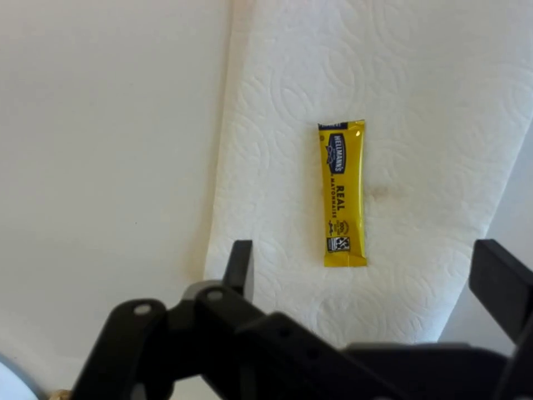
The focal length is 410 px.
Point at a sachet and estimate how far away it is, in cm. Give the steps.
Pixel: (345, 194)
Endpoints: (341, 122), (343, 267)
Apparent size = √((343 - 341)² + (267 - 122)²) = 145 px
Actual size ≈ 9.9 cm
Distance = focal length · actual size / apparent size = 410 · 9.9 / 145 = 28.0 cm
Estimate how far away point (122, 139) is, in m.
0.28
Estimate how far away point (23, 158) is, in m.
0.30
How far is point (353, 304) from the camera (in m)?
0.30
